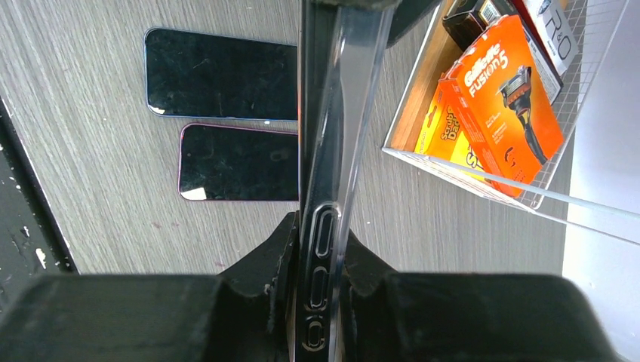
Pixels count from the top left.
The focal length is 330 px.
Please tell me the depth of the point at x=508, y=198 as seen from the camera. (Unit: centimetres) 37.1
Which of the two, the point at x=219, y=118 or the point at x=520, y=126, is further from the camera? point at x=520, y=126
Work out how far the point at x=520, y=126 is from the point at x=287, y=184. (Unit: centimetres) 26.5
